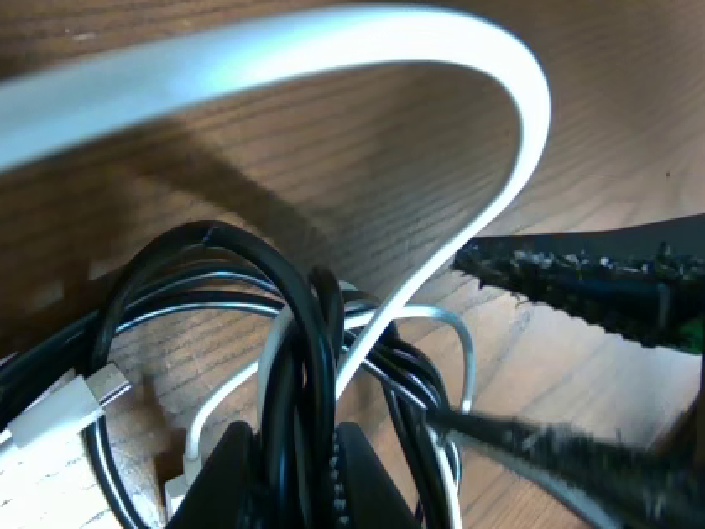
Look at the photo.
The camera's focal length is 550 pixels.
In camera coordinates, the spot at pixel (234, 526) has a depth of 6cm.
Going straight from the spot at pixel (153, 224) to the spot at pixel (596, 346) covers 27cm.
The range from the camera to the spot at pixel (438, 145) is 19cm.
From the camera's viewpoint, the closer of the spot at pixel (15, 499) and the spot at pixel (610, 22) is the spot at pixel (15, 499).
The estimated distance from the spot at pixel (234, 526) to the spot at pixel (438, 145) is 15cm.
